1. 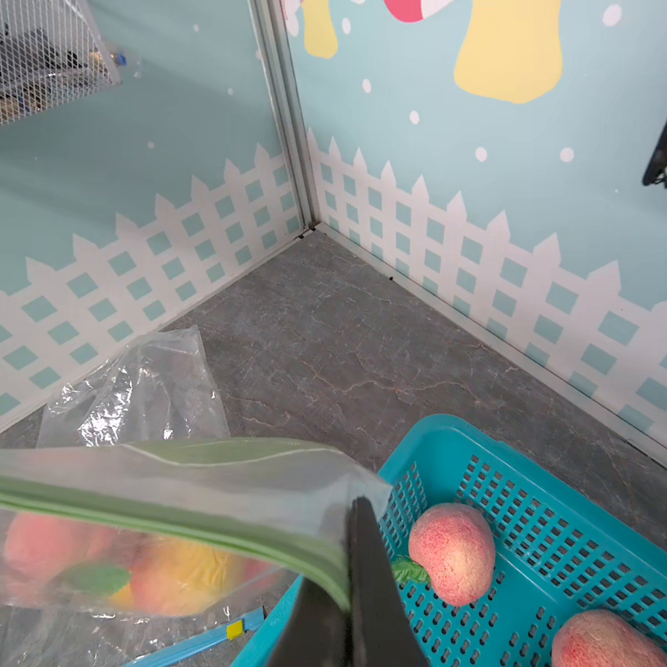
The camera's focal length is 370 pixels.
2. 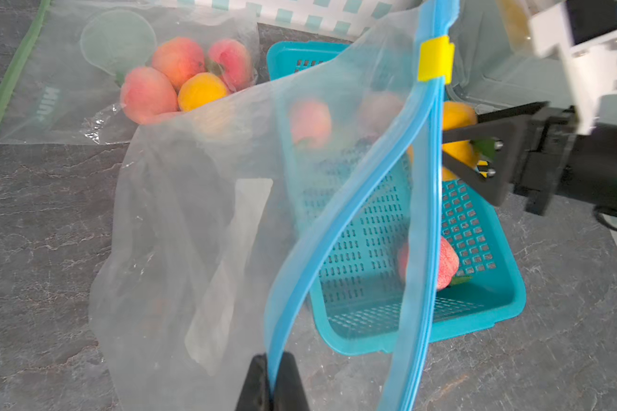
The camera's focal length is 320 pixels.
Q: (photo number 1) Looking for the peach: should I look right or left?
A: right
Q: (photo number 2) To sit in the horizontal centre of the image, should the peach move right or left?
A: right
